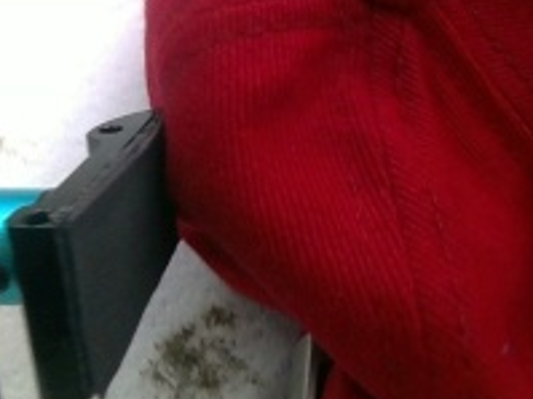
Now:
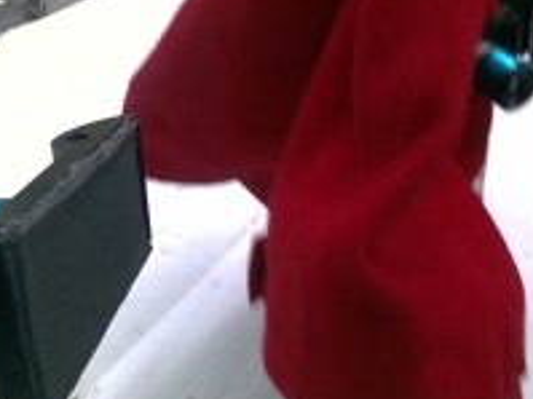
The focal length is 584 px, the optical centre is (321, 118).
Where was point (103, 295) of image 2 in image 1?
on the gripper
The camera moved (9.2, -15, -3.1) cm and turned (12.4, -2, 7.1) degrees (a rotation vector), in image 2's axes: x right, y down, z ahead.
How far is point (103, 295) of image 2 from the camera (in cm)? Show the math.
Same point in image 1: it moves with the camera, so can't triangulate
Depth by eye ≈ 7.7 cm
